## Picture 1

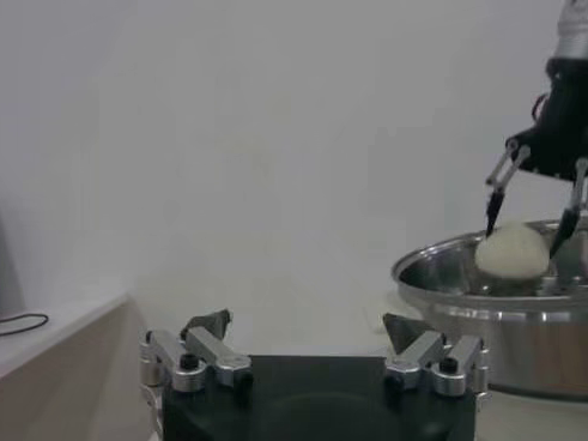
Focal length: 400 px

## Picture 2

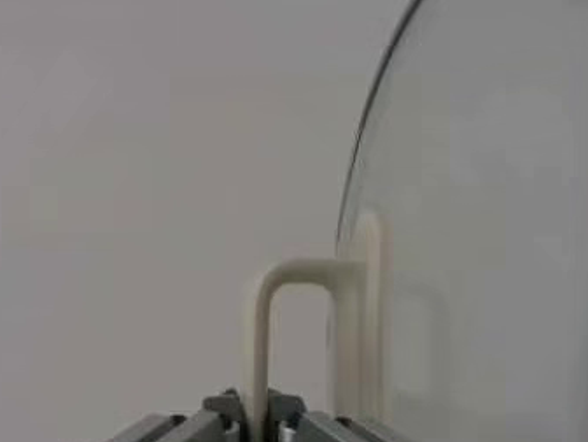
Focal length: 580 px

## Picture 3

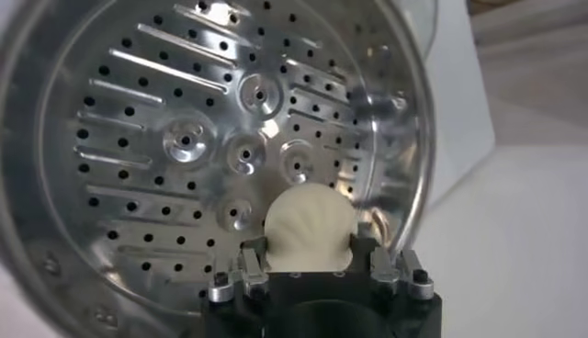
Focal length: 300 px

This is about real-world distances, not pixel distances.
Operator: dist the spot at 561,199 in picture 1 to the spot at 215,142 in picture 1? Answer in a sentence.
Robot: Going straight from the spot at 561,199 in picture 1 to the spot at 215,142 in picture 1 covers 59.7 cm.
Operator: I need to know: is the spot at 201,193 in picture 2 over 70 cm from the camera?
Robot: No.
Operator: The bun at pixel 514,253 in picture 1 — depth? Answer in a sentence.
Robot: The distance from the camera to the bun at pixel 514,253 in picture 1 is 41.8 cm.
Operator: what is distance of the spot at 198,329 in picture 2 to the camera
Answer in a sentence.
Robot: By my estimate, the spot at 198,329 in picture 2 is 54.5 cm from the camera.
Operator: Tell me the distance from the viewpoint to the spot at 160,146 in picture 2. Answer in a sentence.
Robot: The z-distance from the camera to the spot at 160,146 in picture 2 is 53.0 cm.
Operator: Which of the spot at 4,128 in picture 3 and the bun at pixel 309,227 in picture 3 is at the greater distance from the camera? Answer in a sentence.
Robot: Between the bun at pixel 309,227 in picture 3 and the spot at 4,128 in picture 3, the one that lies farther from the camera is the bun at pixel 309,227 in picture 3.
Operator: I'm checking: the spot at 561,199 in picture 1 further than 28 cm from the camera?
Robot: Yes.
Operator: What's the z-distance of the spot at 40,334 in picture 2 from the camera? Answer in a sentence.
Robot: The spot at 40,334 in picture 2 has a depth from the camera of 53.7 cm.
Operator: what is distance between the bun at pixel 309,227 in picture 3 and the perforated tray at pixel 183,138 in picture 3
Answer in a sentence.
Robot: A string stretched from the bun at pixel 309,227 in picture 3 to the perforated tray at pixel 183,138 in picture 3 would measure 12.4 cm.
